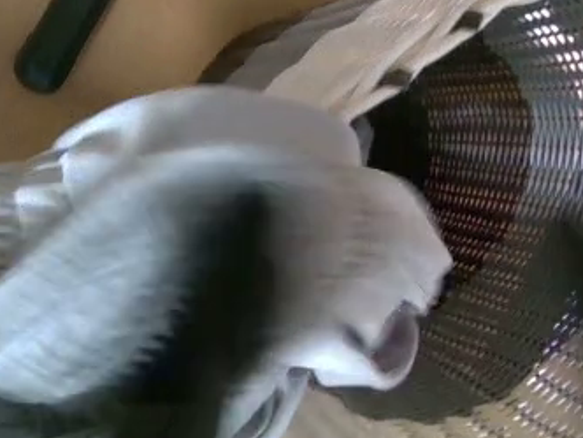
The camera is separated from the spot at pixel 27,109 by 54.2 cm.
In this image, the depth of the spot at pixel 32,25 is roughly 53.0 cm.
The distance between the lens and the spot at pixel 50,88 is 53.8 cm.
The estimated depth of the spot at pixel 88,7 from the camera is 52.9 cm.
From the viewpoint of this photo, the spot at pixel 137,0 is 55.4 cm away.
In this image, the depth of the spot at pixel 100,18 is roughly 54.4 cm.
